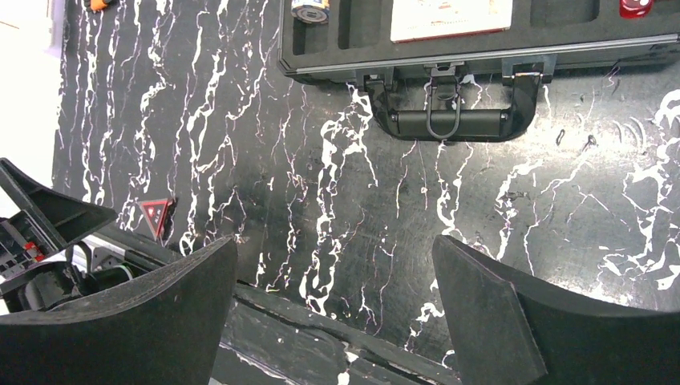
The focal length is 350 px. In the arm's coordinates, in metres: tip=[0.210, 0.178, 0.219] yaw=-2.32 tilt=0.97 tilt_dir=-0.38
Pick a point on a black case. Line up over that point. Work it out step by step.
Black case: at (568, 34)
Where the gripper would land: (437, 216)
Error right in the image: about 0.102 m
Error up in the image: about 0.131 m
Image right, in the arm's axes = (cos(yaw), sin(yaw)) = (cos(-2.32), sin(-2.32)) = (-0.681, -0.732)
Image up, in the arm's axes = (-sin(yaw), cos(yaw)) = (0.732, -0.681)
Move = error right * image right + error up * image up = 0.102 * (-0.681, -0.732) + 0.131 * (0.732, -0.681) = (0.026, -0.164) m
New position = tip + move = (0.210, 0.178) + (0.026, -0.164) = (0.236, 0.014) m
Distance to move = sqrt(0.026^2 + (-0.164)^2) = 0.166 m
Lined up before moving (within 0.02 m)? 0.166 >= 0.02, so no
